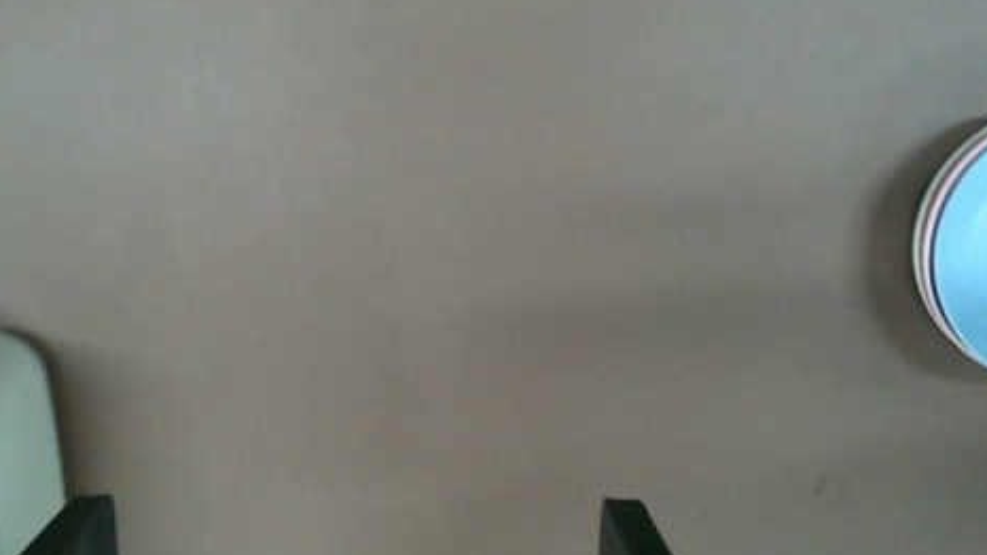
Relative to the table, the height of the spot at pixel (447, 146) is 0.0 centimeters.
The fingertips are 47.1 centimeters off the table.
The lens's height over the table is 62.6 centimeters.
